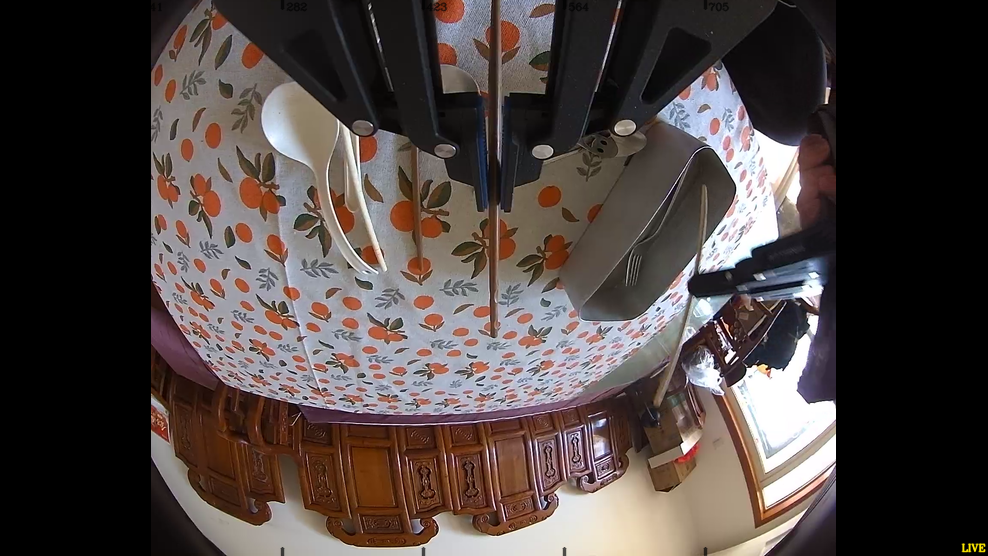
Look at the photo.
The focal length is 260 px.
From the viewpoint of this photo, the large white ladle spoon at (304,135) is 4.7 inches away.
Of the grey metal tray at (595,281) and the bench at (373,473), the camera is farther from the bench.
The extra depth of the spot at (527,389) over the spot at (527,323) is 8.3 inches.
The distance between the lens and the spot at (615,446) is 55.9 inches.
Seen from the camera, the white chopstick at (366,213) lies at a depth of 6.8 inches.
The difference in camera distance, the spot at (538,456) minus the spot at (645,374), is -7.4 inches.
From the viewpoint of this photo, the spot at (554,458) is 47.7 inches away.
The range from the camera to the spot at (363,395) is 16.1 inches.
